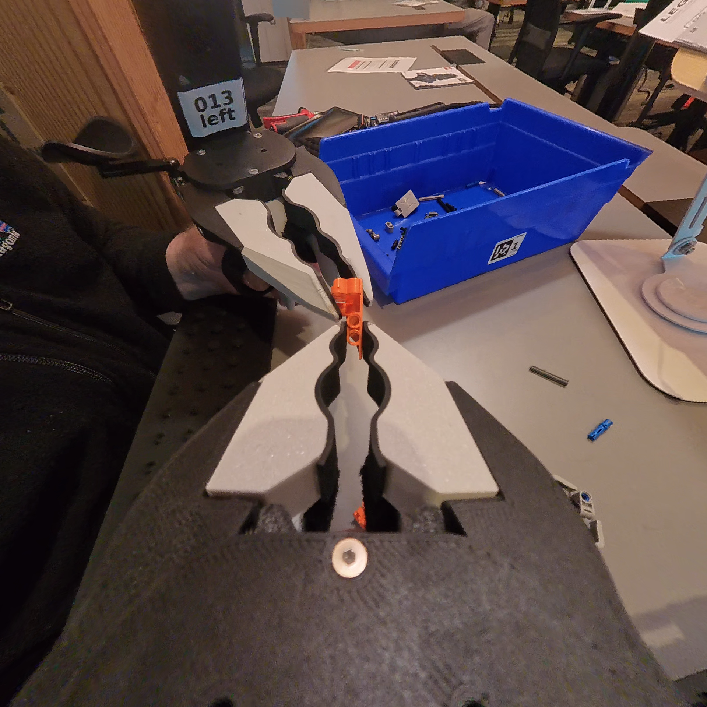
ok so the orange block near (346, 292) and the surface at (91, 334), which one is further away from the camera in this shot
The surface at (91, 334).
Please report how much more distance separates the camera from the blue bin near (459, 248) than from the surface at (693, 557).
105 mm.
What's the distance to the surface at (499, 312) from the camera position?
317 mm.
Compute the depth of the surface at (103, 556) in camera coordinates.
184 mm.
